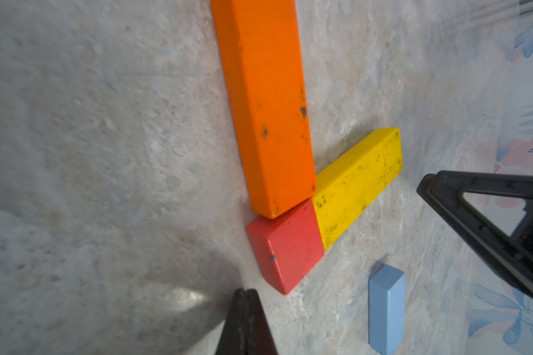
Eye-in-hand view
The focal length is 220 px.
farther from camera: the yellow wooden bar near (356, 180) or the light blue wooden block near (386, 312)?
the light blue wooden block

will need to grip the small red square block near (289, 243), how wide is it
Measure in cm. Round it.
3 cm

